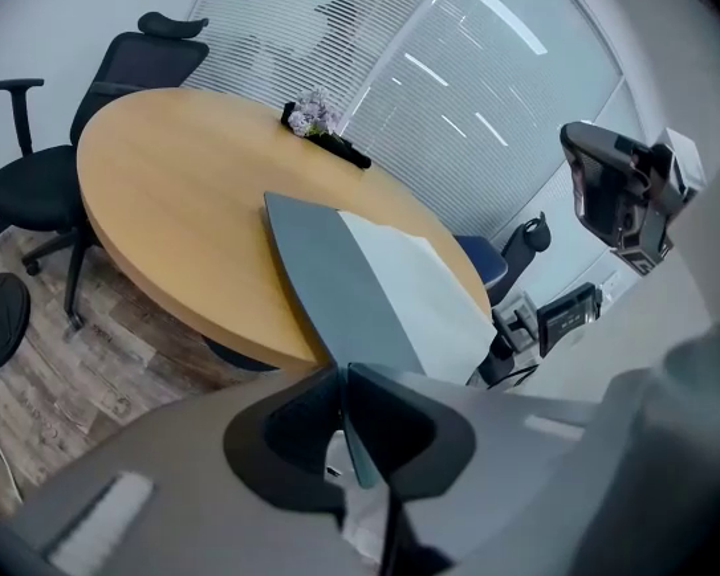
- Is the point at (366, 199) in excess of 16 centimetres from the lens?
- yes
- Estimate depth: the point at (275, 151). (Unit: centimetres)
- 26.5 centimetres
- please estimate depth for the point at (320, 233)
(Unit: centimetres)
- 16.5 centimetres
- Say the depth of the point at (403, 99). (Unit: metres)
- 0.677 metres
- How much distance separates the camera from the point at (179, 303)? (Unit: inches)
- 3.0 inches
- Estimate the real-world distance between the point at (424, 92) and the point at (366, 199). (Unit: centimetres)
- 82.6 centimetres
